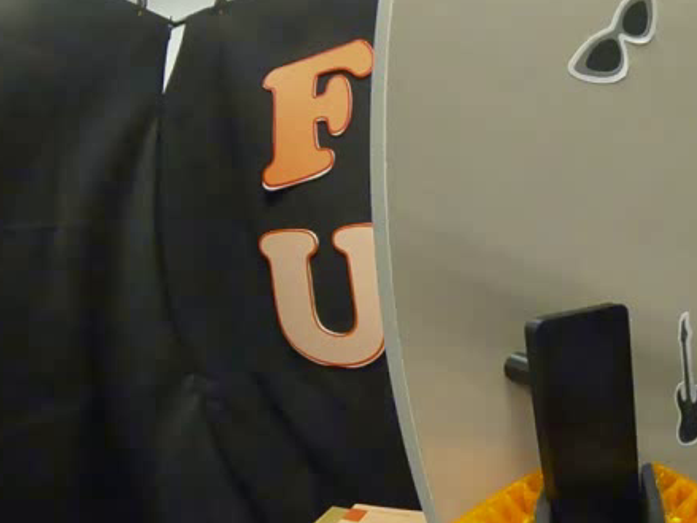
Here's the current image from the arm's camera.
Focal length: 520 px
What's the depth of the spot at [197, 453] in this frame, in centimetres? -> From where the picture was taken, the spot at [197, 453] is about 106.8 centimetres away.
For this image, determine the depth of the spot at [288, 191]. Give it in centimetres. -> Relative to the camera, the spot at [288, 191] sits at a depth of 97.0 centimetres.
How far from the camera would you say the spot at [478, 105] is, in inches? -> The camera sees the spot at [478, 105] at a depth of 4.5 inches.
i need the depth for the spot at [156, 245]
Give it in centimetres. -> In this image, the depth of the spot at [156, 245] is roughly 115.7 centimetres.
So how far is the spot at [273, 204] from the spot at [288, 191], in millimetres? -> The straight-line distance between the spot at [273, 204] and the spot at [288, 191] is 42 millimetres.
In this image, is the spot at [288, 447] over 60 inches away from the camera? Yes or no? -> no
